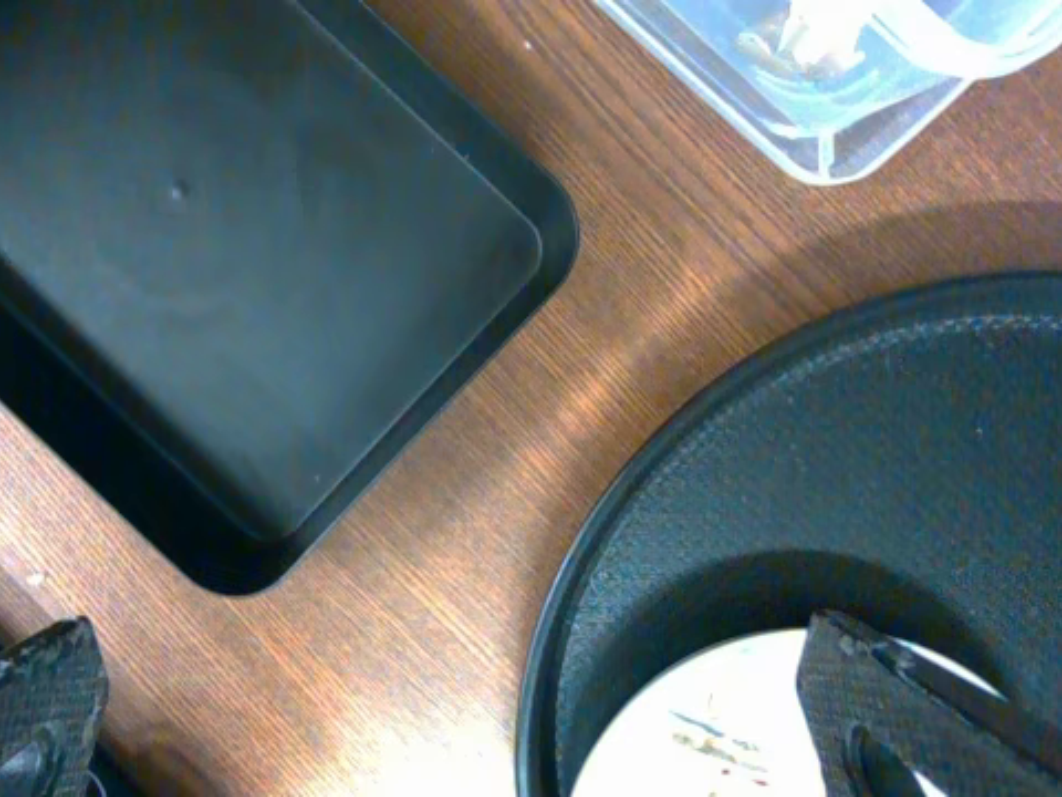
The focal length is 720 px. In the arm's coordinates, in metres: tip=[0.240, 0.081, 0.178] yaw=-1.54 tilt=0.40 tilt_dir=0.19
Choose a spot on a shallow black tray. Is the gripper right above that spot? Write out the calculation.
Shallow black tray: pixel (257, 235)
Going straight down, the gripper lands at: (486, 454)
Error right in the image: about -0.090 m
Error up in the image: about 0.084 m
Image right, in the arm's axes = (cos(yaw), sin(yaw)) = (cos(-1.54), sin(-1.54)) = (0.031, -1.000)
Image up, in the arm's axes = (-sin(yaw), cos(yaw)) = (1.000, 0.031)
Move = error right * image right + error up * image up = -0.090 * (0.031, -1.000) + 0.084 * (1.000, 0.031) = (0.081, 0.093) m
Target = tip + move = (0.240, 0.081) + (0.081, 0.093) = (0.321, 0.174) m
Distance to move = sqrt(0.081^2 + 0.093^2) = 0.123 m
Lined up (within 0.02 m)? 0.123 >= 0.02, so no
